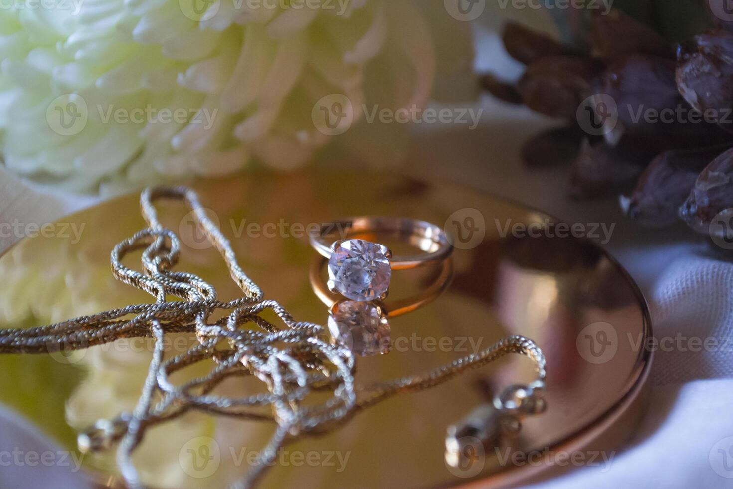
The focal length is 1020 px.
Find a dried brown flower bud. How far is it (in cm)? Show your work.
Position in the image: (558, 85)
Opposite edges: (522, 99), (600, 68)
Size in pixels = √((600 − 522)² + (99 − 68)²) = 84 px
Actual size ≈ 1.4 cm
Depth = focal length × actual size / size in pixels = 1020 × 1.4 / 84 = 17.0 cm
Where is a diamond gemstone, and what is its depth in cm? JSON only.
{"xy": [360, 270], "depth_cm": 14.1}
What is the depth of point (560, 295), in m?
0.14
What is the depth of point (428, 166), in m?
0.19
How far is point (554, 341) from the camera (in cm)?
13.5
